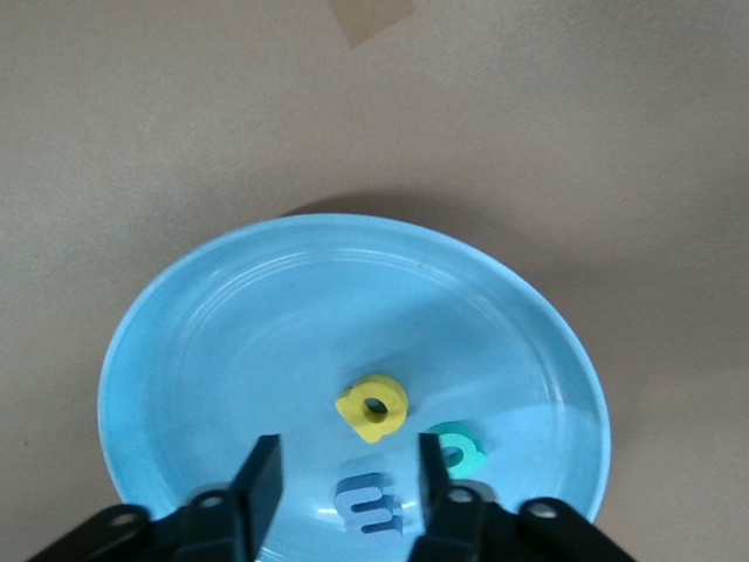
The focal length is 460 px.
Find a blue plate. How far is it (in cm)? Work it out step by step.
Location: (235, 340)
Endpoints: (98, 388), (600, 388)
Size in the image = 600 - 98 = 502 px
Physical size ≈ 18.2 cm
Depth = focal length * physical size / size in the image = 460 * 18.2 / 502 = 16.7 cm
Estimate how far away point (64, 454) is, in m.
0.22
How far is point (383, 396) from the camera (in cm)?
18.0
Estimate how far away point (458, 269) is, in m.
0.16
